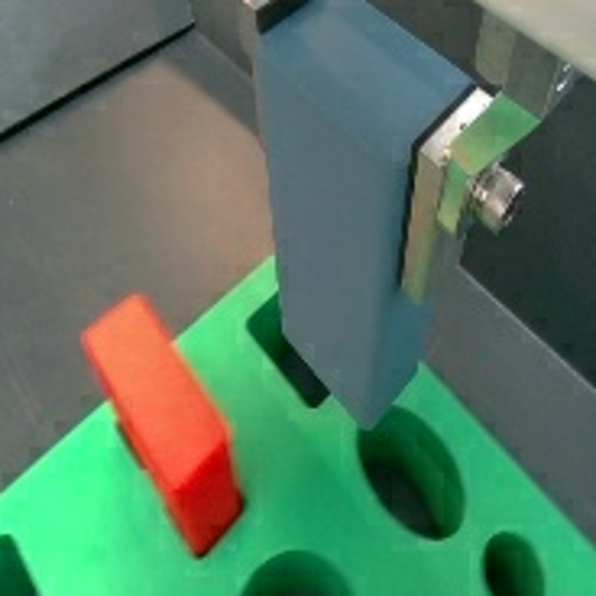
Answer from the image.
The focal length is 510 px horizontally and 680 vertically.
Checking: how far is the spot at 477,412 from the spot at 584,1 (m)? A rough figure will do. 0.25m
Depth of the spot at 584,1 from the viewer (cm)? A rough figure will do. 7cm
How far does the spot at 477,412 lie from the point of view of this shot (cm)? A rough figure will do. 29cm
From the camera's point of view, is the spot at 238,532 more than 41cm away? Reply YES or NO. NO
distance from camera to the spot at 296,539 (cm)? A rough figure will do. 21cm
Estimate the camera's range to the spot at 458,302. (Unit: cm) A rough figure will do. 33cm
